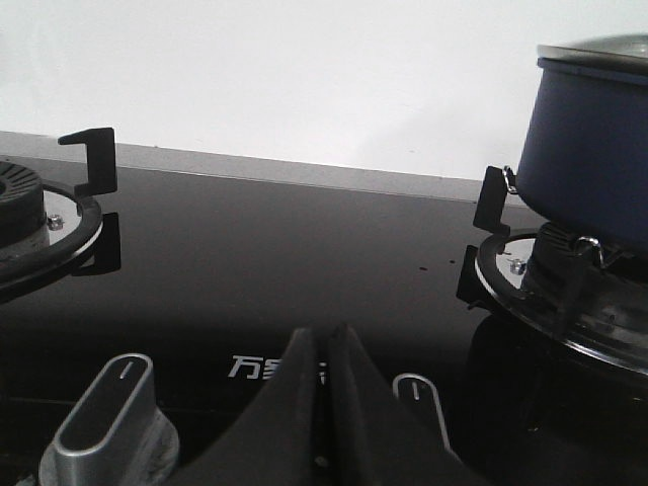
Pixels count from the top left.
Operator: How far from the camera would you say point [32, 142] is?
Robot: 530 millimetres from the camera.
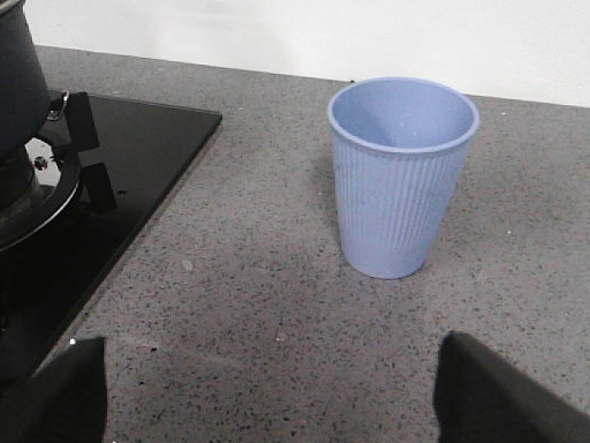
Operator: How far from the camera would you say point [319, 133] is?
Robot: 504 millimetres from the camera.
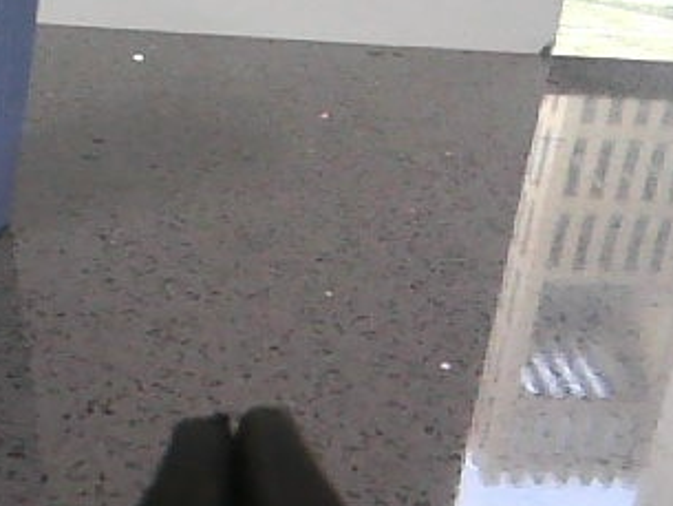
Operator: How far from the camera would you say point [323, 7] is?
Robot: 575 millimetres from the camera.
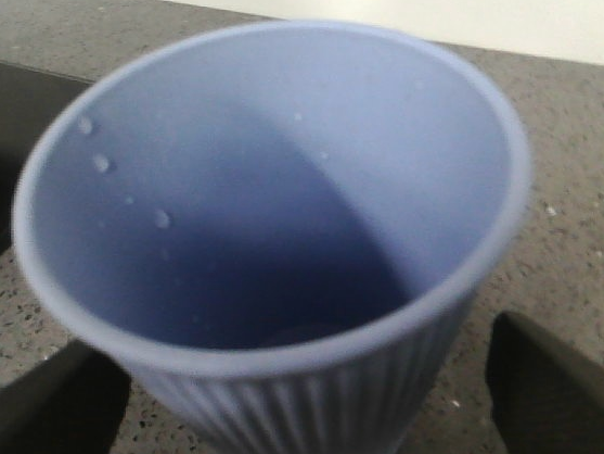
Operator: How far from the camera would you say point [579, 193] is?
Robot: 224 millimetres from the camera.
